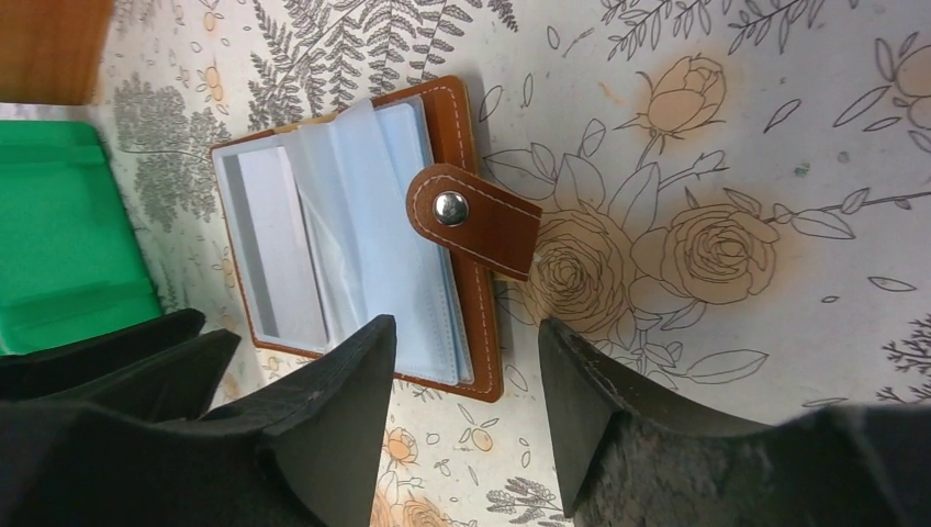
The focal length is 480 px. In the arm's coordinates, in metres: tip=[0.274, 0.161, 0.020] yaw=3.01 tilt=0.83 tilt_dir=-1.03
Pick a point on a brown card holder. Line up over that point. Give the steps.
Brown card holder: at (444, 96)
Spot straight below the gripper: (475, 322)
Gap right in the image ≈ -0.010 m
Gap up in the image ≈ 0.070 m
Image right, in the arm's axes = (cos(yaw), sin(yaw)) = (cos(3.01), sin(3.01)) = (-0.991, 0.131)
Image up, in the arm's axes = (-sin(yaw), cos(yaw)) = (-0.131, -0.991)
Move = gap right × image right + gap up × image up = -0.010 × (-0.991, 0.131) + 0.070 × (-0.131, -0.991) = (0.001, -0.071) m
Goal = tip + move = (0.274, 0.161) + (0.001, -0.071) = (0.275, 0.090) m
Distance to move = √(0.001² + (-0.071)²) = 0.071 m
Lined up to begin with (within 0.02 m)? 0.071 ≥ 0.02, so no
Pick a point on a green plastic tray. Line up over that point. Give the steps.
Green plastic tray: at (76, 284)
Spot straight below the gripper: (475, 322)
Gap right in the image ≈ -0.261 m
Gap up in the image ≈ -0.022 m, after correcting for the viewing angle (in raw pixels, the point is above the landing spot)
Image right, in the arm's axes = (cos(yaw), sin(yaw)) = (cos(3.01), sin(3.01)) = (-0.991, 0.131)
Image up, in the arm's axes = (-sin(yaw), cos(yaw)) = (-0.131, -0.991)
Move = gap right × image right + gap up × image up = -0.261 × (-0.991, 0.131) + (-0.022) × (-0.131, -0.991) = (0.262, -0.012) m
Goal = tip + move = (0.274, 0.161) + (0.262, -0.012) = (0.536, 0.149) m
Distance to move = √(0.262² + (-0.012)²) = 0.262 m
Lined up to begin with (within 0.02 m)? 0.262 ≥ 0.02, so no
